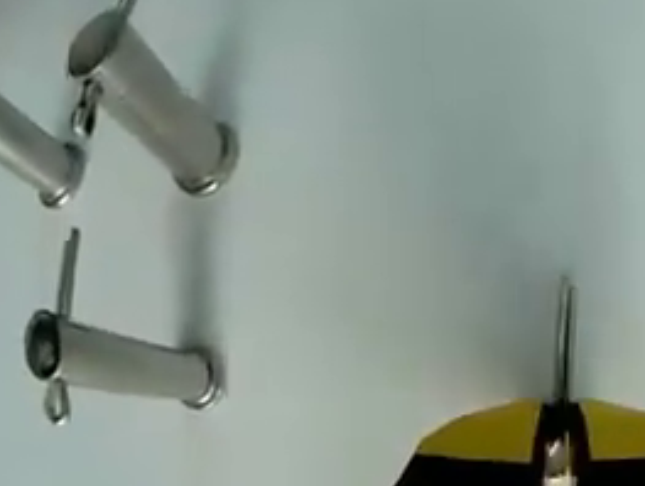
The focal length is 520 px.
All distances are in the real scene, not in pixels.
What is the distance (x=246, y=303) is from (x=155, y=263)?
37mm

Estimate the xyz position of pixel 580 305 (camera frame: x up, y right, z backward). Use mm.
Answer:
(-17, 65, -122)

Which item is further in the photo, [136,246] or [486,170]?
[136,246]

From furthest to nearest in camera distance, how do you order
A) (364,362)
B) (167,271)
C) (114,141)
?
(114,141), (167,271), (364,362)

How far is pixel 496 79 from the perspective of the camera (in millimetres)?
149

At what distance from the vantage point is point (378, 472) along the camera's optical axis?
0.128 meters

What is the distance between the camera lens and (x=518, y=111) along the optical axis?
14.3 centimetres

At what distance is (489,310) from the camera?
0.426ft

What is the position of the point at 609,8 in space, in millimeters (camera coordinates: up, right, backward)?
(80, 93, -144)

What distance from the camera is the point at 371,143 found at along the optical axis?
15.5 cm

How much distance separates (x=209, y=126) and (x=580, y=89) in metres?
0.116

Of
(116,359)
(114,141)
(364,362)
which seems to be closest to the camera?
(116,359)

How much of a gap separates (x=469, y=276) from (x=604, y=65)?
8.1 cm

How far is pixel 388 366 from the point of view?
13.4 centimetres

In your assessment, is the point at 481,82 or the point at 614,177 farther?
the point at 481,82

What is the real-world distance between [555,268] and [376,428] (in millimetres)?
64

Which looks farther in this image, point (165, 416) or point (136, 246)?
point (136, 246)

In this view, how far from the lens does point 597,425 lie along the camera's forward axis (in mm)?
88

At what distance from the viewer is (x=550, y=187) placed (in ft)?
0.438

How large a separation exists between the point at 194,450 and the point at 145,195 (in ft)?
0.274

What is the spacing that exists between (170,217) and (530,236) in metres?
0.114

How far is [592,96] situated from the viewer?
0.137m

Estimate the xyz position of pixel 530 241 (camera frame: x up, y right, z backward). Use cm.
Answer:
(0.0, 5.5, -13.1)
